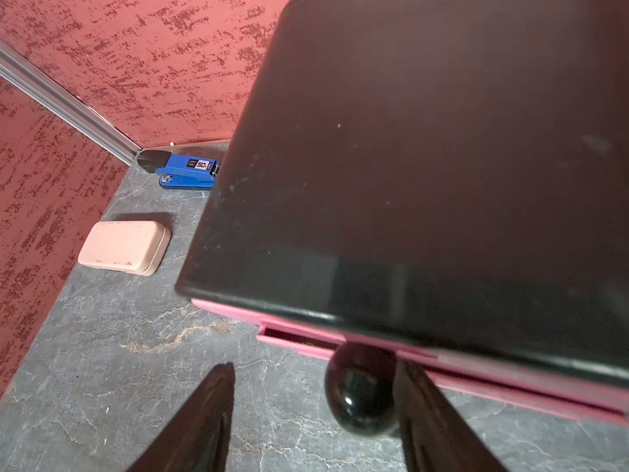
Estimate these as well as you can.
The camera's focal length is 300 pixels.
The distance from the fingertips to the black knob at pixel [360, 367] is 17 mm.
